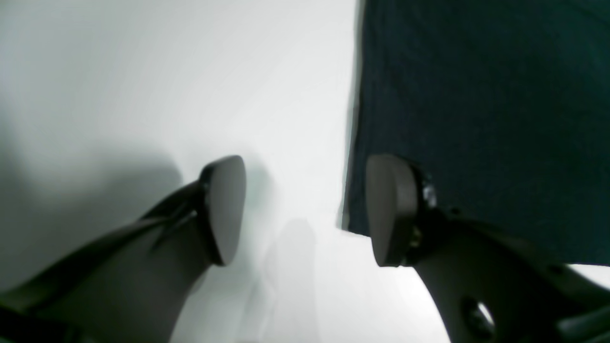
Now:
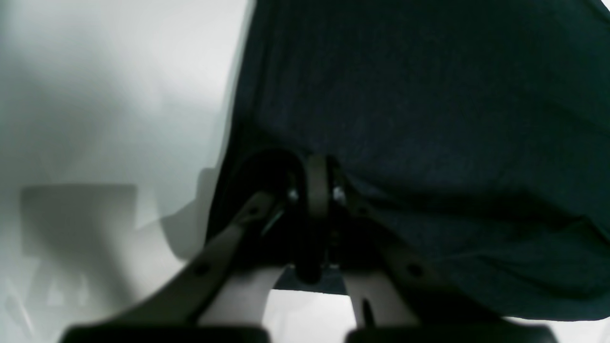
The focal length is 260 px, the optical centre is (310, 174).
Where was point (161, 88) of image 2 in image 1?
[267, 15]
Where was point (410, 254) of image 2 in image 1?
on the gripper
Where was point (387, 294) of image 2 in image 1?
on the gripper
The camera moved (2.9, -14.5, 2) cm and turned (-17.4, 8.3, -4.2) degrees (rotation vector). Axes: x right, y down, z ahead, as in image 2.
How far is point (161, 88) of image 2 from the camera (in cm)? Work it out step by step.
Match in image 1: (267, 15)
Lens distortion: small
Corrected for the turn = (267, 15) rotated by (17.4, -8.3, 4.2) degrees = (227, -140)
Shift in y = -140 - 88 = -228 px
Pixels from centre = -140 - 174 = -314 px
Depth = (focal length * move down - pixels from centre * move ahead) / shift = (260 * (-14.5) - (-314) * 2) / (-228) = (-3770 - (-628)) / (-228) = -3142 / (-228) = 13.8 cm
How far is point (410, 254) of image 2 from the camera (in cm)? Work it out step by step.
Match in image 1: it moves with the camera, so can't triangulate
Depth by eye: about 6.6 cm
